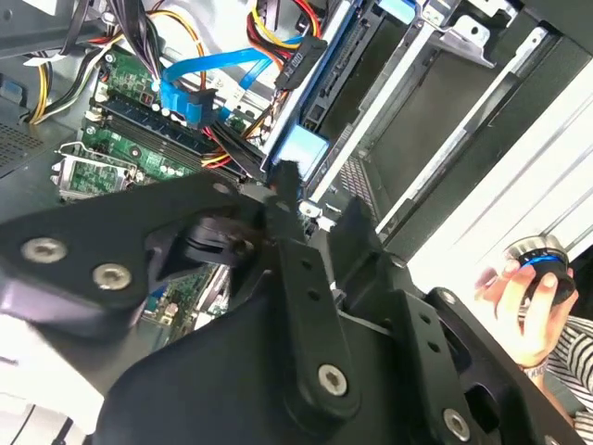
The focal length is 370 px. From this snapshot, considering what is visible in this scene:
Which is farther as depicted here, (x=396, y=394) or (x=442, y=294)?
(x=442, y=294)

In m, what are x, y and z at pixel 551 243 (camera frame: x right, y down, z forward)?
(0.285, 0.025, 0.403)

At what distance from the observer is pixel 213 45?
1.038 feet

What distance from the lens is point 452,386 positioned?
0.07 meters

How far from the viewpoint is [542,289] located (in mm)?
366

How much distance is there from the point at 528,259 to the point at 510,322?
72 mm

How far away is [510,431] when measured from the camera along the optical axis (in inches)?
3.13

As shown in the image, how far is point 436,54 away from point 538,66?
0.530 ft

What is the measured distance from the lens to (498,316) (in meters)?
0.40

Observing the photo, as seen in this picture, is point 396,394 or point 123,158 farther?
point 123,158

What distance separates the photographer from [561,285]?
1.261ft

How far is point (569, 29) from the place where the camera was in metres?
0.15

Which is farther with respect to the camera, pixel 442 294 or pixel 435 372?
pixel 442 294

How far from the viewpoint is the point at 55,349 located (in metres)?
0.06

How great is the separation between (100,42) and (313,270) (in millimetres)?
289

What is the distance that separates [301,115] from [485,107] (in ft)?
0.30

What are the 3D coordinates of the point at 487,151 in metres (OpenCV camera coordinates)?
(0.095, -0.034, 0.180)

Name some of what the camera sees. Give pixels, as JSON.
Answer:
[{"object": "blue ring", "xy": [544, 259]}]
